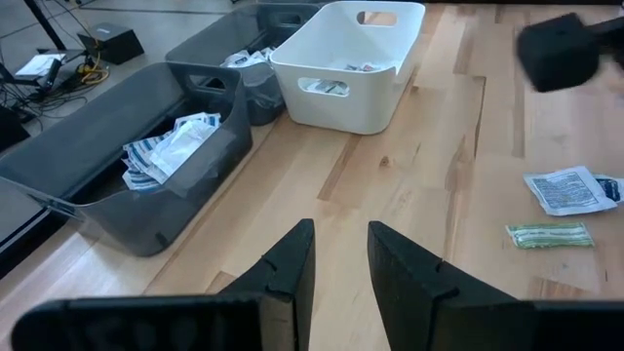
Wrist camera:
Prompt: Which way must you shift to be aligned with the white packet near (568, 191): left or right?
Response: right

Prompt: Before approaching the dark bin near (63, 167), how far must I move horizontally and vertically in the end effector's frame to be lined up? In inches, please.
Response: 10.1 in to the left, 1.5 in down

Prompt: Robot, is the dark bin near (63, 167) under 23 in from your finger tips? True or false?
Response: true

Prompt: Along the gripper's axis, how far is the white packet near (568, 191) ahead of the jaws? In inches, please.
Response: 6.0 in

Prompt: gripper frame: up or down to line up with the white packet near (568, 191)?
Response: down

